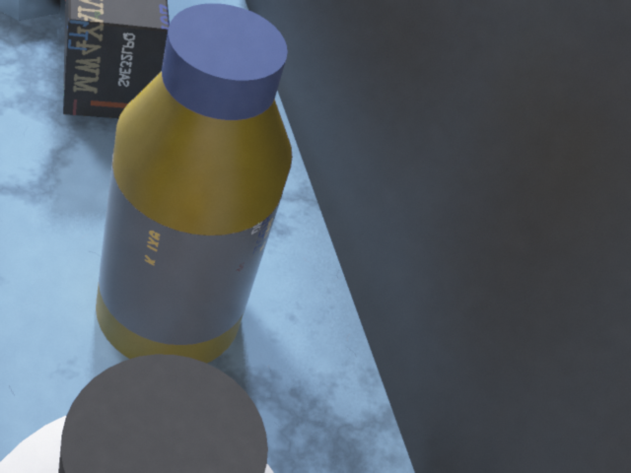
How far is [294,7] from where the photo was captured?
1.225 ft

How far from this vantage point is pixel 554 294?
217mm

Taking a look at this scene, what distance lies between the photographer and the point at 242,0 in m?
0.436

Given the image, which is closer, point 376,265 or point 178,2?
point 376,265

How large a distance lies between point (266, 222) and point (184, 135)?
4.0 centimetres

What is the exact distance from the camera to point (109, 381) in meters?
0.136

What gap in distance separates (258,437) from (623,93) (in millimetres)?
109

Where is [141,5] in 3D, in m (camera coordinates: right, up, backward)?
(-0.065, 0.086, -0.338)

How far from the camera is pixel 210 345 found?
29.0cm

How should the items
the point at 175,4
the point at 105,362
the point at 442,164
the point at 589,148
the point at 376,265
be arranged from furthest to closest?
the point at 175,4 → the point at 376,265 → the point at 105,362 → the point at 442,164 → the point at 589,148

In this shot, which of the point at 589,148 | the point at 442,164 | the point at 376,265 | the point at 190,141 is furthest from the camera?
the point at 376,265

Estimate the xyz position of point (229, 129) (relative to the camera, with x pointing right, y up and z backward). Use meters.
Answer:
(-0.022, 0.027, -0.229)

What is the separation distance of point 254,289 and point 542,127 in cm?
13.8

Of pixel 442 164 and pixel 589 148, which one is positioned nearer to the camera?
pixel 589 148

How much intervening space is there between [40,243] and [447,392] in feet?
0.484

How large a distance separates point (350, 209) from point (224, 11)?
0.113 meters

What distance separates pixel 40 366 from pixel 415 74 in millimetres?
147

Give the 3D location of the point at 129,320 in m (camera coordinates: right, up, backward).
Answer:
(-0.057, -0.026, -0.278)

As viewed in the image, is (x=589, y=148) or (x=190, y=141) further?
(x=190, y=141)

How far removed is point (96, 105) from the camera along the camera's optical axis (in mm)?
355

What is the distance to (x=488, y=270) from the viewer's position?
24.4 cm

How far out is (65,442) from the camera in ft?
0.421

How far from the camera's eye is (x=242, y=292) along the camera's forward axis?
10.93 inches
